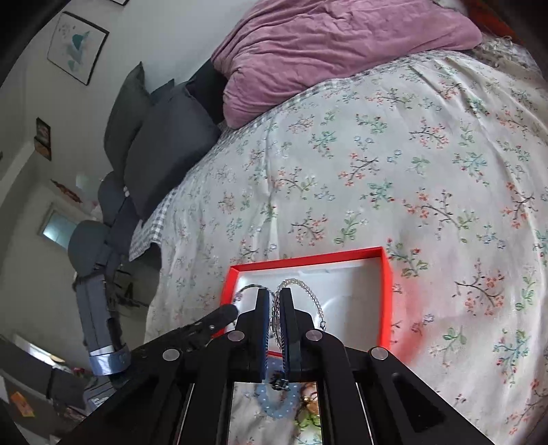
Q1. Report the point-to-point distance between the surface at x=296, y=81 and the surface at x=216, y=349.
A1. 55.7 cm

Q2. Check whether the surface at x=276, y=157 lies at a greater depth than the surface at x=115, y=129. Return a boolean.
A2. False

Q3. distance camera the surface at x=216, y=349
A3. 7.0 cm

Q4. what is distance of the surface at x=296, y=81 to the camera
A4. 41.1 cm

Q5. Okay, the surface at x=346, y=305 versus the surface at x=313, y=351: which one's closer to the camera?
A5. The surface at x=313, y=351

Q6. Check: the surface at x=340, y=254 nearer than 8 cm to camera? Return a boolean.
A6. False

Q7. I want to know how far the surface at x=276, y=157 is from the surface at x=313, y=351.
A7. 32.7 cm

